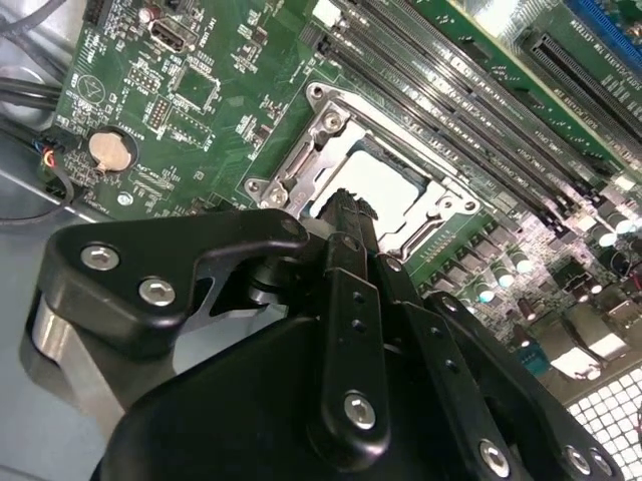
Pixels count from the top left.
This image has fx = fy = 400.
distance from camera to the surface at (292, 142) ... 188 mm
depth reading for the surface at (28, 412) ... 133 mm
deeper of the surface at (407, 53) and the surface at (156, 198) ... the surface at (156, 198)
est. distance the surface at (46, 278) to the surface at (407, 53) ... 150 mm
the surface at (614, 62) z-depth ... 162 mm
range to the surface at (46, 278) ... 68 mm
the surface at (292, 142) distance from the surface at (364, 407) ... 145 mm
